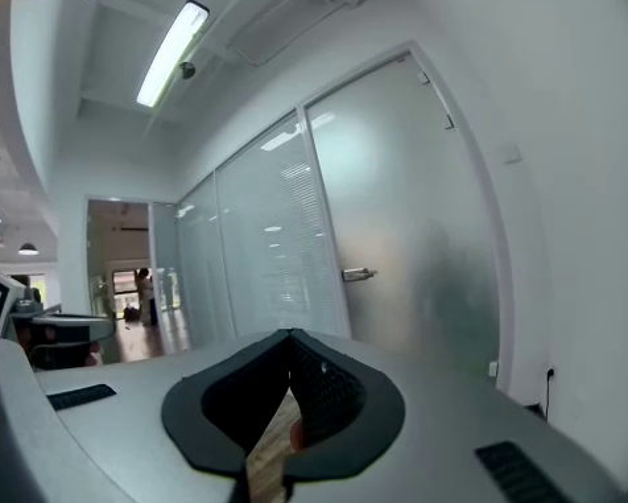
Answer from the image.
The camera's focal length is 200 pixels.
### how much farther is the spot at pixel (170, 143) compared to the spot at pixel (383, 316)
Tell me briefly.
4.5 ft behind.

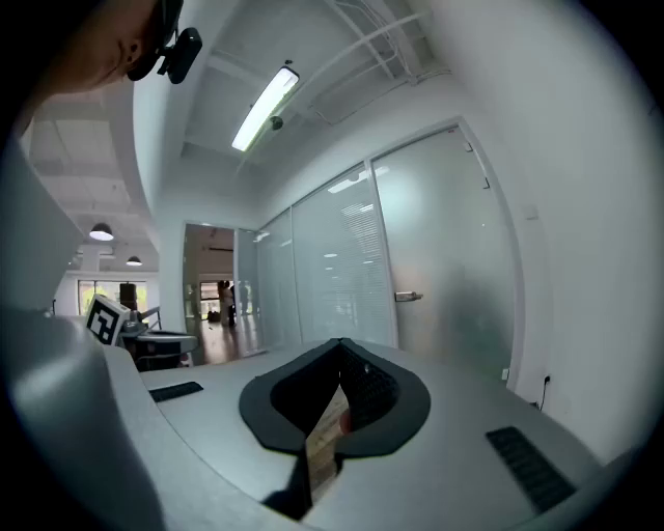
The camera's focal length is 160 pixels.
### how much farther is the spot at pixel (296, 249) compared to the handle seen at (408, 296)
Tell me briefly.
2.8 ft behind.

